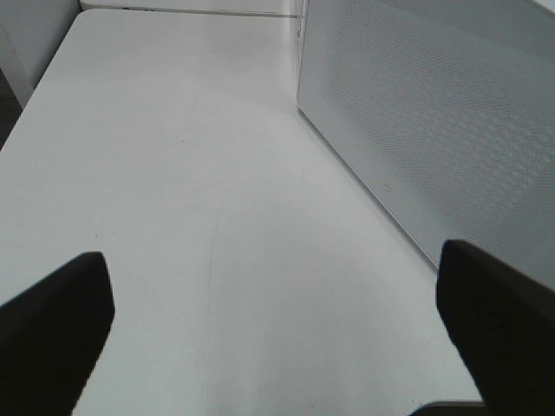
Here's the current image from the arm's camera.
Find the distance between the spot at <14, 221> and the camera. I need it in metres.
I'd estimate 0.430 m.
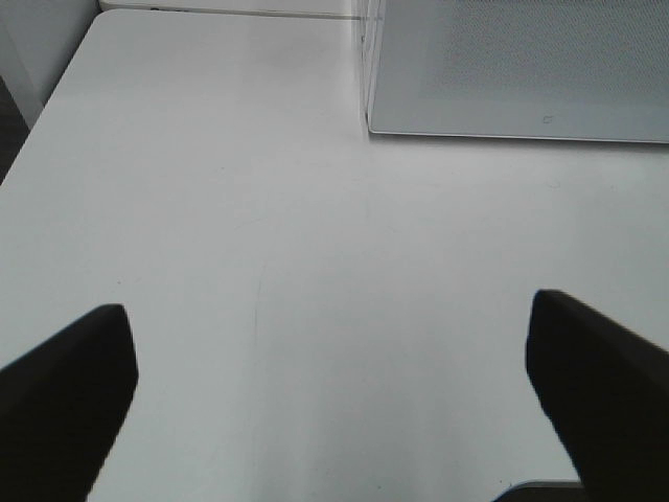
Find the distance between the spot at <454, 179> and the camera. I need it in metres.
I'd estimate 0.511 m.
